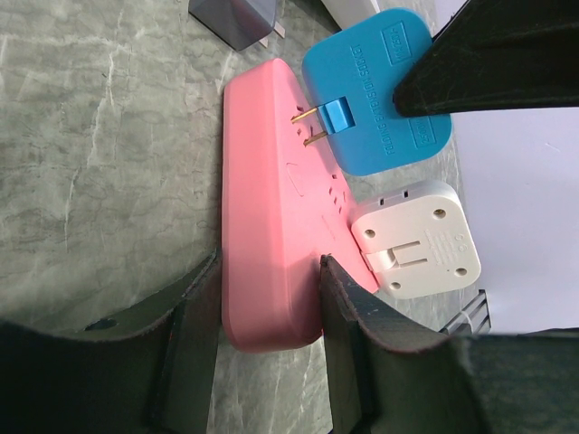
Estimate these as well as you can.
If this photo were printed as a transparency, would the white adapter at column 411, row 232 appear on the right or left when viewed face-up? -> right
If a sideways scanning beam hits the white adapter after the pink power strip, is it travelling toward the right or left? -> right
